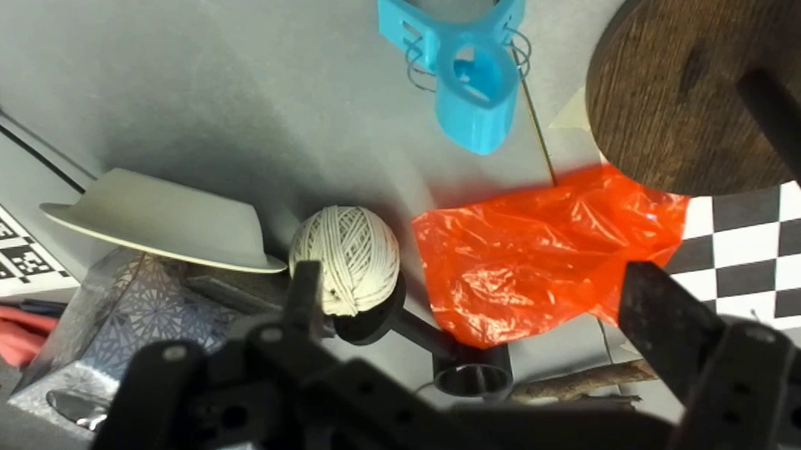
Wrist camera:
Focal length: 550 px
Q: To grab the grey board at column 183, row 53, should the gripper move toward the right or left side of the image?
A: Left.
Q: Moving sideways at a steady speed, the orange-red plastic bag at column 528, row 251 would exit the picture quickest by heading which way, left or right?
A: Right.
